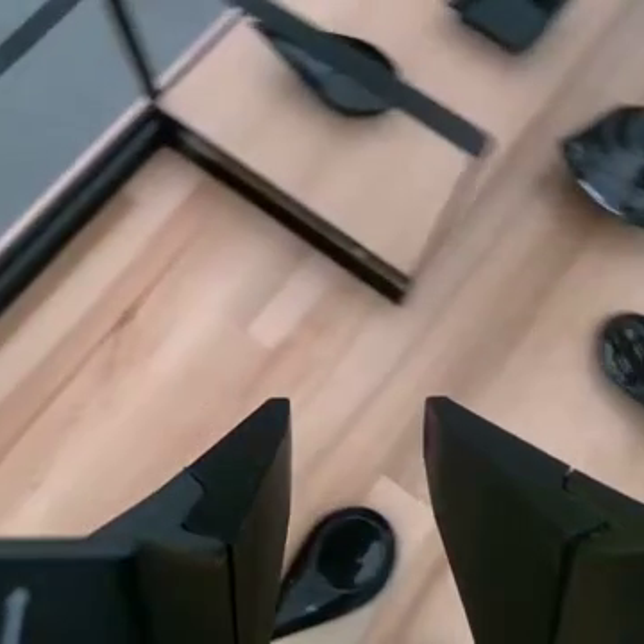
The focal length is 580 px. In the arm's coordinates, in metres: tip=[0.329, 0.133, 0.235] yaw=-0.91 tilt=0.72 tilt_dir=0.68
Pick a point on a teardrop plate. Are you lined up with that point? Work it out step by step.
Teardrop plate: pixel (340, 564)
Going straight down, the gripper lands at: (334, 511)
Offset right in the image ≈ 0.003 m
Offset up in the image ≈ -0.027 m
Image right, in the arm's axes = (cos(yaw), sin(yaw)) = (cos(-0.91), sin(-0.91)) = (0.614, -0.790)
Image up, in the arm's axes = (-sin(yaw), cos(yaw)) = (0.790, 0.614)
Move = offset right × image right + offset up × image up = 0.003 × (0.614, -0.790) + (-0.027) × (0.790, 0.614) = (-0.019, -0.019) m
Target = tip + move = (0.329, 0.133) + (-0.019, -0.019) = (0.310, 0.114) m
Distance to move = √((-0.019)² + (-0.019)²) = 0.027 m
Lined up (within 0.02 m)? 0.027 ≥ 0.02, so no
